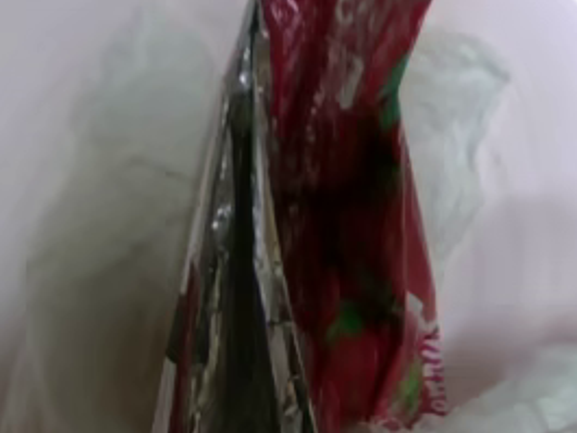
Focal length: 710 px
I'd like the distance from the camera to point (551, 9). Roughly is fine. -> Around 0.12 m.
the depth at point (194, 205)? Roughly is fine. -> Around 0.12 m.
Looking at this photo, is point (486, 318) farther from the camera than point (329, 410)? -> Yes.
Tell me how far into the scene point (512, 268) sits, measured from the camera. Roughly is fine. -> Around 0.13 m.
